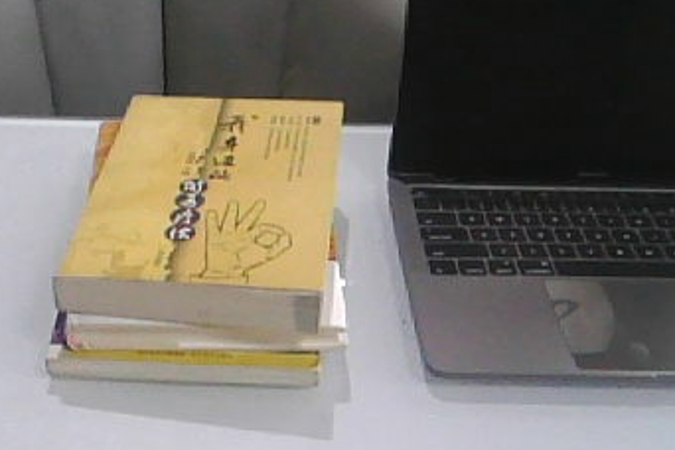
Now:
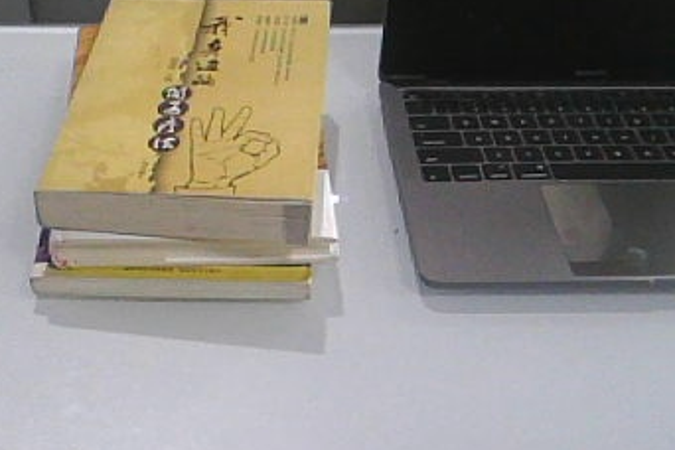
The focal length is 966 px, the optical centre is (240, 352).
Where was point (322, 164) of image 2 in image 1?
[332, 256]
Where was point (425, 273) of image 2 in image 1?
[431, 363]
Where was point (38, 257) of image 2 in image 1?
[54, 339]
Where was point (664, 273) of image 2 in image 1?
[666, 368]
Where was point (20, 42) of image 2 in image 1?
[44, 133]
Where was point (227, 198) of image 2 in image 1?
[240, 287]
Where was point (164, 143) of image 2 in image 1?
[180, 233]
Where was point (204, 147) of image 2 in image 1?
[218, 237]
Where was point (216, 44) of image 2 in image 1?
[232, 141]
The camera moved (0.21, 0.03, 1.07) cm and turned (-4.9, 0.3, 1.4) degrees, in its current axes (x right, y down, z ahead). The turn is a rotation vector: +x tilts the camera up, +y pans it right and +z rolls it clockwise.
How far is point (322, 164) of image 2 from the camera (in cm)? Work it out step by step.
Match in image 1: (332, 256)
Lens distortion: small
With the camera's turn undone = (332, 256) rotated by (4.9, -0.3, -1.4) degrees = (325, 170)
Parallax in y = 170 − 164 = 6 px, too small to triangulate
Estimated depth ≈ 56.3 cm
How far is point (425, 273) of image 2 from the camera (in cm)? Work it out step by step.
Match in image 1: (431, 363)
Lens distortion: small
With the camera's turn undone = (431, 363) rotated by (4.9, -0.3, -1.4) degrees = (425, 276)
Parallax in y = 276 − 273 = 3 px, too small to triangulate
Estimated depth ≈ 54.2 cm
